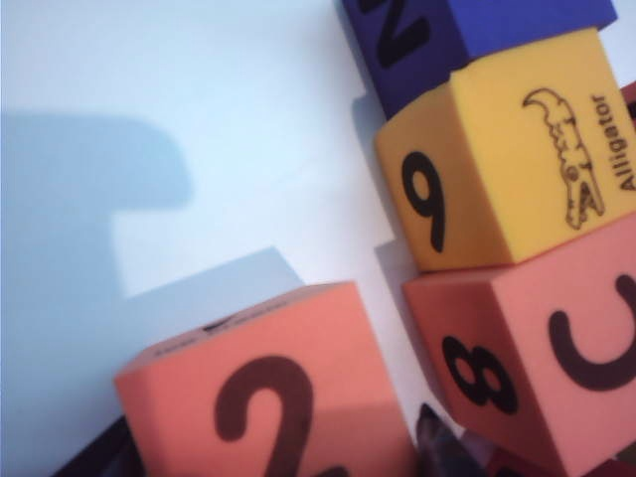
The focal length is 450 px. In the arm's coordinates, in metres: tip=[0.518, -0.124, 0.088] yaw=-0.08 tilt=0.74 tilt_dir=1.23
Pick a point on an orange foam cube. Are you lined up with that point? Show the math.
Orange foam cube: at (276, 390)
Where the gripper would land if lowered vertically: (282, 420)
Error right in the image ≈ -0.002 m
Error up in the image ≈ 0.007 m
Image right, in the arm's axes = (cos(yaw), sin(yaw)) = (cos(-0.08), sin(-0.08)) = (0.997, -0.080)
Image up, in the arm's axes = (-sin(yaw), cos(yaw)) = (0.080, 0.997)
Move = error right * image right + error up * image up = -0.002 * (0.997, -0.080) + 0.007 * (0.080, 0.997) = (-0.001, 0.007) m
Target = tip + move = (0.518, -0.124) + (-0.001, 0.007) = (0.517, -0.117) m
Distance to move = sqrt((-0.001)^2 + 0.007^2) = 0.007 m
Lined up (within 0.02 m)? 0.007 < 0.02, so yes
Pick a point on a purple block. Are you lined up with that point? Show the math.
Purple block: at (413, 42)
Where the gripper would land if lowered vertically: (282, 420)
Error right in the image ≈ 0.034 m
Error up in the image ≈ 0.099 m
Image right, in the arm's axes = (cos(yaw), sin(yaw)) = (cos(-0.08), sin(-0.08)) = (0.997, -0.080)
Image up, in the arm's axes = (-sin(yaw), cos(yaw)) = (0.080, 0.997)
Move = error right * image right + error up * image up = 0.034 * (0.997, -0.080) + 0.099 * (0.080, 0.997) = (0.042, 0.096) m
Target = tip + move = (0.518, -0.124) + (0.042, 0.096) = (0.560, -0.028) m
Distance to move = sqrt(0.042^2 + 0.096^2) = 0.105 m
Lined up (within 0.02 m)? 0.105 >= 0.02, so no
